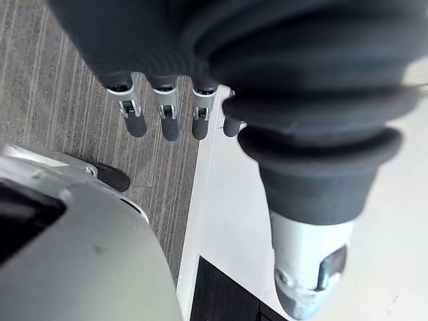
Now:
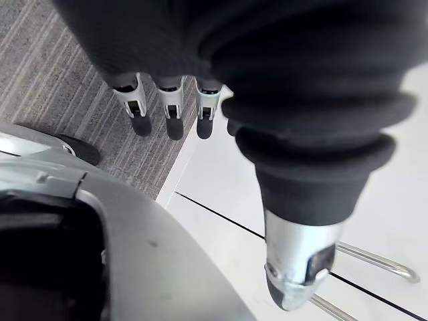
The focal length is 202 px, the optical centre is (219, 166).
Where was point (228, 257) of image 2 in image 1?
hidden
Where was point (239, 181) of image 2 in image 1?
hidden
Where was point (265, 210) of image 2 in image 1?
on the gripper
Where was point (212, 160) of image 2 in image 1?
hidden
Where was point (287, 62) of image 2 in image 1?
on the gripper
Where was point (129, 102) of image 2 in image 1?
on the gripper
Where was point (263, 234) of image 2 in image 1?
hidden
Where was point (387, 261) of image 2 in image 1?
out of view
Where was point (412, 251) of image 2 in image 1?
out of view
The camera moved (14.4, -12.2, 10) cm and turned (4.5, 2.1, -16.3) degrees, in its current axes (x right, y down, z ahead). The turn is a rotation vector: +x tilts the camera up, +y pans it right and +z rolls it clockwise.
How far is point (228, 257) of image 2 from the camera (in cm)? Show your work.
Same point in image 1: hidden, so can't triangulate
Depth ~ 35.6 cm
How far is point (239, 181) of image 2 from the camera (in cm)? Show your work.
Same point in image 1: hidden, so can't triangulate
Depth ~ 41.6 cm
